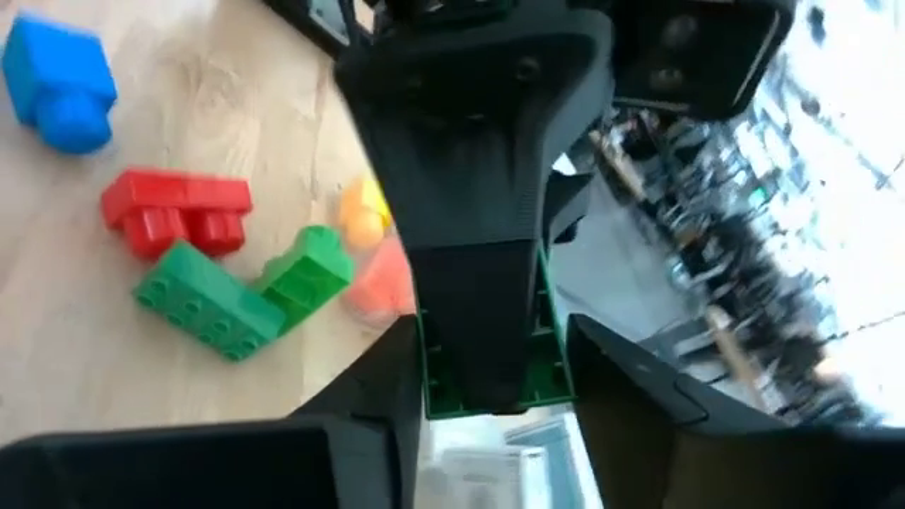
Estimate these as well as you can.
Vertical direction in the photo, the green brick located at [190, 290] to the blue brick located at [61, 85]: up.
For the green brick located at [190, 290] to be centred across the width of the image, it must move to the right.
